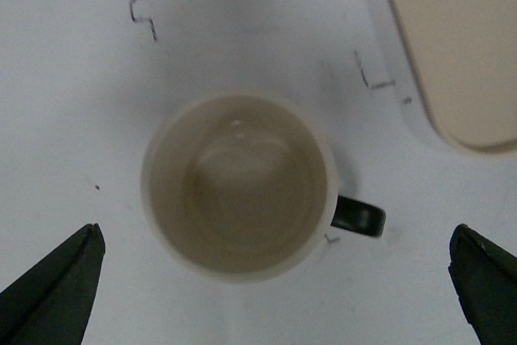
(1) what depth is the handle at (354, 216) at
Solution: 21.0 centimeters
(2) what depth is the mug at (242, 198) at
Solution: 28.3 centimeters
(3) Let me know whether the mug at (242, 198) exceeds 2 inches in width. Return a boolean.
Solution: true
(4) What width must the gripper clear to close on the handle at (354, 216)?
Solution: 1.5 centimeters
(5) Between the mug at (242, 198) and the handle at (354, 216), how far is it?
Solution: 9.0 centimeters
